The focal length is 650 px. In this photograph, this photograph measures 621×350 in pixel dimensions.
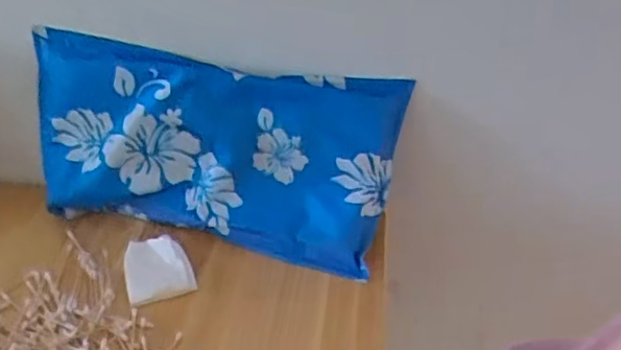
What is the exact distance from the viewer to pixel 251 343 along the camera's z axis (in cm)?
59.3

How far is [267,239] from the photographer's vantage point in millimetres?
666

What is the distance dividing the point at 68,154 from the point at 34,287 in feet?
0.47

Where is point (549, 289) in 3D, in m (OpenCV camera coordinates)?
(0.298, 0.143, 0.807)

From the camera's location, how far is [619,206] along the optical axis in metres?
0.73

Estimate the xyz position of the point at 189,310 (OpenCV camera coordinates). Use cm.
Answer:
(-11.4, 12.8, 61.1)

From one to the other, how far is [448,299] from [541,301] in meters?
0.12

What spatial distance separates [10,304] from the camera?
0.62 m

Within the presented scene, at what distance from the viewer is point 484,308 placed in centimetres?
83.3

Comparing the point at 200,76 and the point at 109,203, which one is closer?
the point at 200,76

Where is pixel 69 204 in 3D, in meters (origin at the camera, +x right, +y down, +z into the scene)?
(-0.259, 0.032, 0.698)

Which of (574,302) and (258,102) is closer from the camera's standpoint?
(258,102)

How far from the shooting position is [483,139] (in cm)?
67.2

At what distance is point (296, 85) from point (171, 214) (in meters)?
0.20

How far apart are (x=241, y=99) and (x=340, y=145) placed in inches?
4.22

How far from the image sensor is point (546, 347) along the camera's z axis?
367 mm

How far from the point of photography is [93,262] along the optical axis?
644 mm

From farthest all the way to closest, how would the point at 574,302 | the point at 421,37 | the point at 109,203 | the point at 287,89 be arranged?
the point at 574,302, the point at 109,203, the point at 287,89, the point at 421,37

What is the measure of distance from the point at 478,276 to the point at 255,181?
326 millimetres

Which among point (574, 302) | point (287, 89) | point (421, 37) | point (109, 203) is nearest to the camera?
point (421, 37)

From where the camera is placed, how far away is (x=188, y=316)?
0.61m

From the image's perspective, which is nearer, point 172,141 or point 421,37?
point 421,37

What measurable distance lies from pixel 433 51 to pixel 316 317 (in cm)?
26.7
